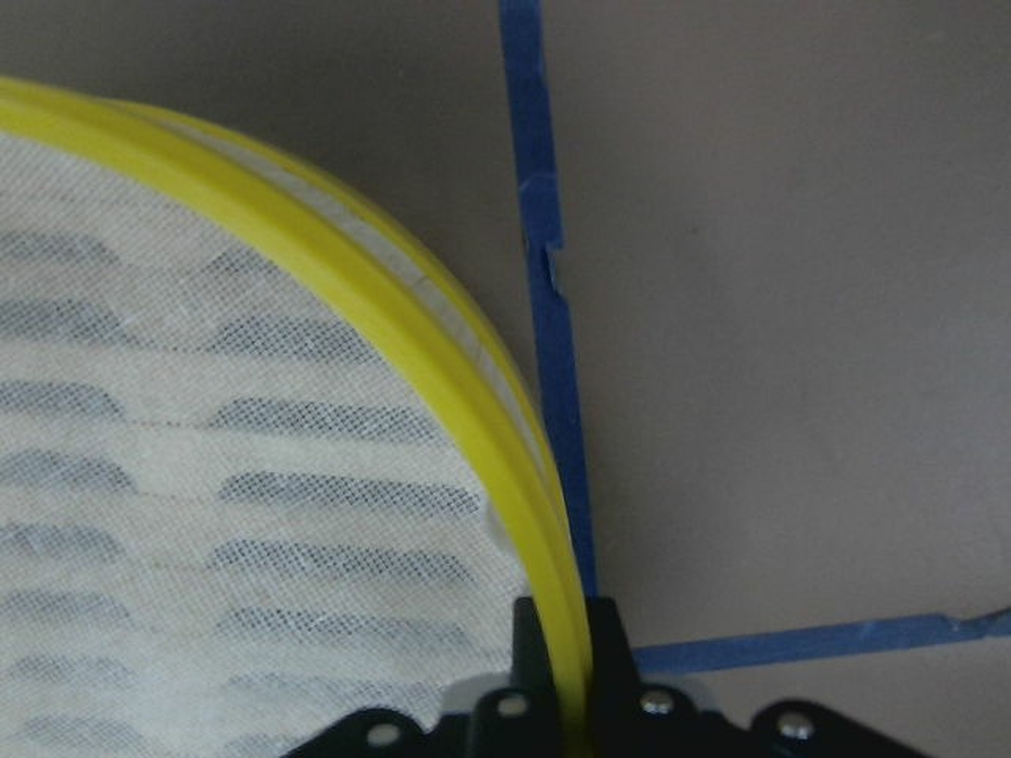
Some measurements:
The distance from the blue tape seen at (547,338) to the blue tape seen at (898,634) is 133mm.
